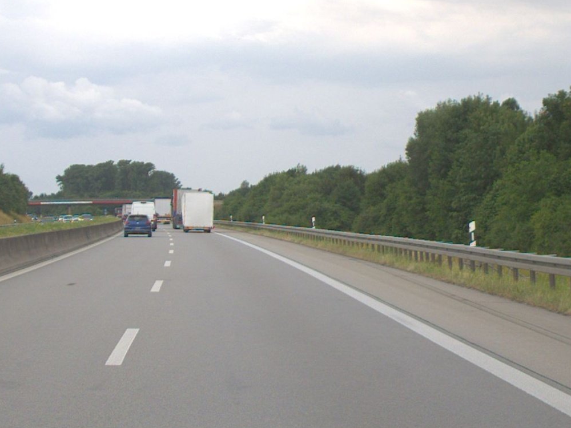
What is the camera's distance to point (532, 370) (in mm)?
18640

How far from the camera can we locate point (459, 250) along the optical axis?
48446 millimetres

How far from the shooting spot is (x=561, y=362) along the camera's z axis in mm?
19673

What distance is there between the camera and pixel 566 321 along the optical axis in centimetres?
2656

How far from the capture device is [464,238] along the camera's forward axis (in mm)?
49496

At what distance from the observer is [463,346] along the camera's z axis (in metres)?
21.9

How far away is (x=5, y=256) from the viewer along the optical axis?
46059 millimetres
